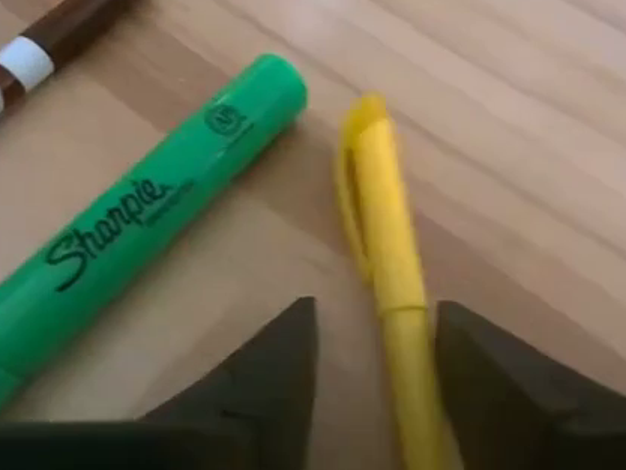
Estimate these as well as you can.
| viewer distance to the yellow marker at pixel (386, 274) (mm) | 104 |
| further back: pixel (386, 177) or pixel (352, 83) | pixel (352, 83) |
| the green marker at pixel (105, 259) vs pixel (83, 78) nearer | green marker at pixel (105, 259) |
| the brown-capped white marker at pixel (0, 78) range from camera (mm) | 116 |
